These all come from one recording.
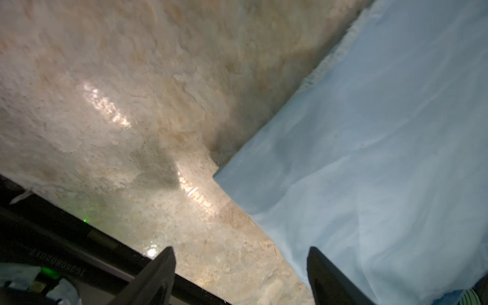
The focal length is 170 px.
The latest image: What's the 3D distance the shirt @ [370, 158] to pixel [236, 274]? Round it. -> 16 centimetres.
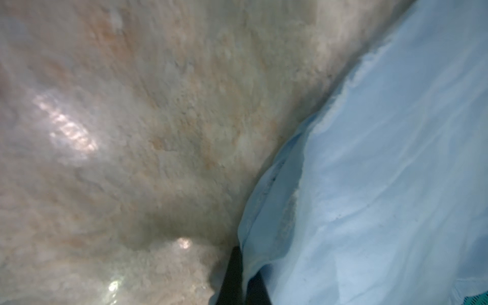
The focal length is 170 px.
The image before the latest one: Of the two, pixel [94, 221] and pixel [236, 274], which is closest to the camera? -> Pixel [94, 221].
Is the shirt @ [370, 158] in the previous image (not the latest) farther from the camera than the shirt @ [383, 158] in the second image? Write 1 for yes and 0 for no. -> 1
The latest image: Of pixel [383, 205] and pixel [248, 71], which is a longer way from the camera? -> Pixel [383, 205].
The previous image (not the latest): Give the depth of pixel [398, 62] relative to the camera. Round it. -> 12 centimetres.
